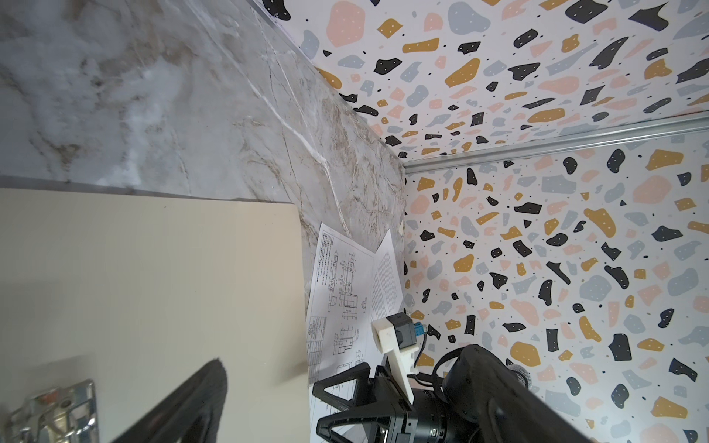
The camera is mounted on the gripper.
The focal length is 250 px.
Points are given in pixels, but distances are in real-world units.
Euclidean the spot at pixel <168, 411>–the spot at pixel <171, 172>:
6.9 in
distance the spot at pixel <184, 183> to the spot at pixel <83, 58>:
3.3 in
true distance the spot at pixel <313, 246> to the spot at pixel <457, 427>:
10.7 in
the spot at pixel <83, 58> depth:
6.0 in
